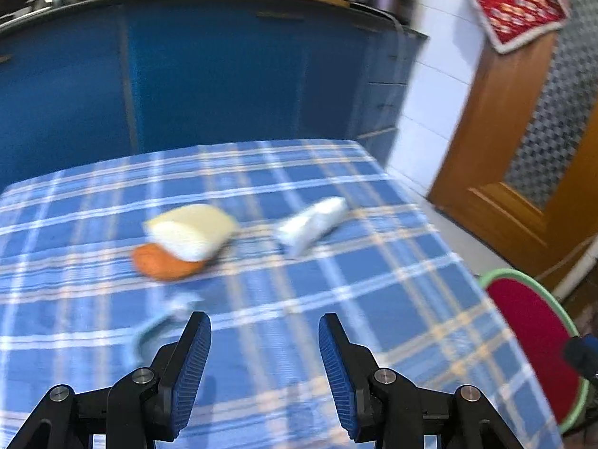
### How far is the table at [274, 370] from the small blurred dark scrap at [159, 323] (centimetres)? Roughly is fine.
About 9 cm, straight-line.

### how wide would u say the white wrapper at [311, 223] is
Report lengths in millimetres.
The white wrapper at [311, 223]: about 32 mm.

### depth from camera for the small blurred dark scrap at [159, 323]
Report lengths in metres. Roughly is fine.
The small blurred dark scrap at [159, 323] sits about 0.19 m away.

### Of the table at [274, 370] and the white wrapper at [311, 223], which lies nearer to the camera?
It's the table.

